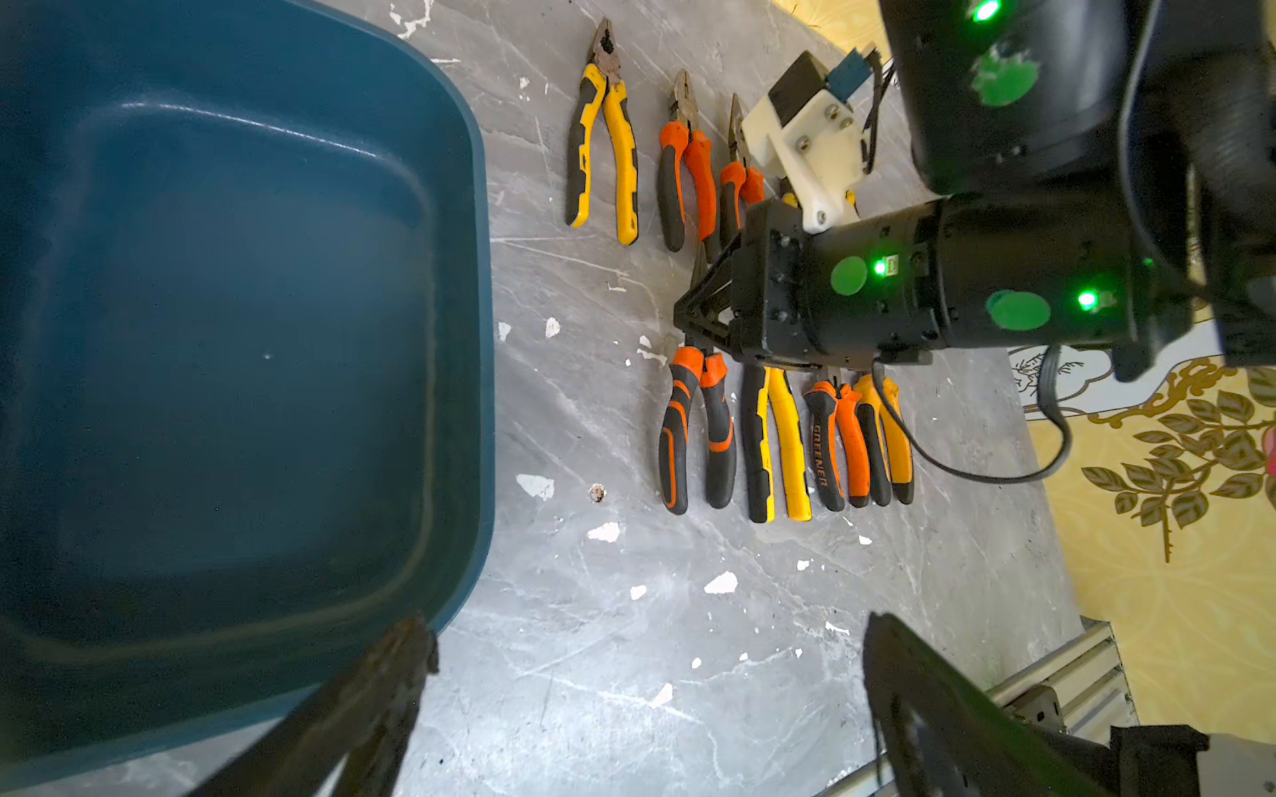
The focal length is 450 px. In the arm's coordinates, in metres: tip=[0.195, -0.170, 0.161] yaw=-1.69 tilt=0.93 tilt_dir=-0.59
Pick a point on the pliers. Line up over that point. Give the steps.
Pliers: at (684, 139)
Where the gripper would land: (482, 585)
Error right in the picture: about 0.119 m
Error up in the picture: about 0.303 m
Picture right, in the arm's axes = (cos(yaw), sin(yaw)) = (cos(-1.69), sin(-1.69)) = (-0.119, -0.993)
Picture up, in the arm's axes = (-sin(yaw), cos(yaw)) = (0.993, -0.119)
Move = error right * picture right + error up * picture up = 0.119 * (-0.119, -0.993) + 0.303 * (0.993, -0.119) = (0.287, -0.154) m
Goal = tip + move = (0.195, -0.170) + (0.287, -0.154) = (0.482, -0.324) m
Distance to move = sqrt(0.287^2 + (-0.154)^2) = 0.326 m
Lined up before moving (within 0.02 m)? 0.326 >= 0.02, so no
